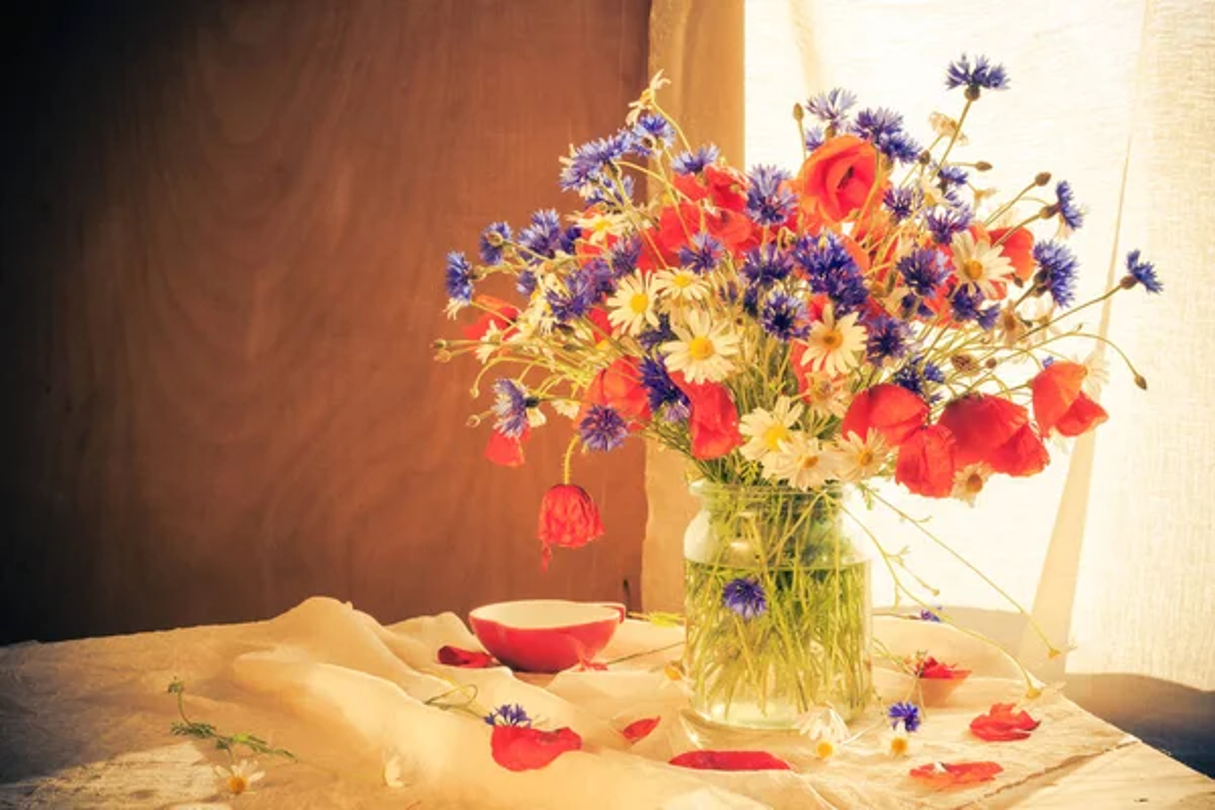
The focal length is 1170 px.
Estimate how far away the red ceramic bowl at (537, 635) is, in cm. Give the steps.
Opposite edges: (468, 620), (624, 620)
True span ≈ 15.1 cm
Span in pixels = 624 - 468 = 156 px
Distance from the camera = focal length * true span / span in pixels = 1170 * 15.1 / 156 = 113.2 cm
